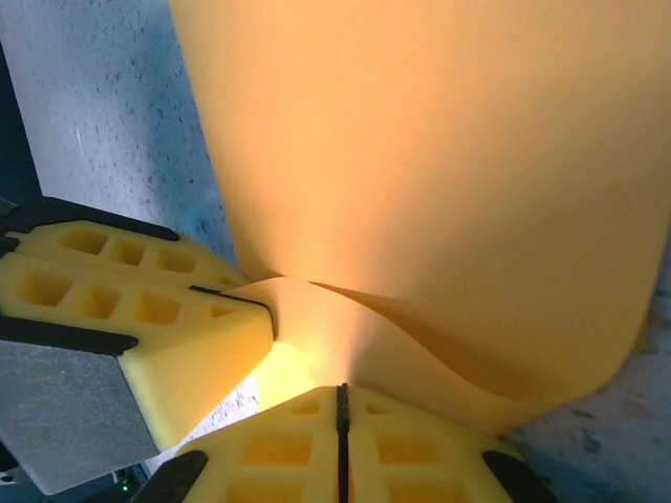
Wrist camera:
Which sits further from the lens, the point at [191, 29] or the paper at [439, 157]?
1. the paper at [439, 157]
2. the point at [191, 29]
2.
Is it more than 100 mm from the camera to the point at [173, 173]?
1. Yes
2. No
1.
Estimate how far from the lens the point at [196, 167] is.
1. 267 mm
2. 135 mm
2.
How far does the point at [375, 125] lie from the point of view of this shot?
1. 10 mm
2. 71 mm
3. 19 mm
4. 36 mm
2.
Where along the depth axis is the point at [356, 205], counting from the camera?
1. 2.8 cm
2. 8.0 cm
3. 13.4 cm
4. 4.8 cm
2.
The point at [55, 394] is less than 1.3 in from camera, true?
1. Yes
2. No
2.
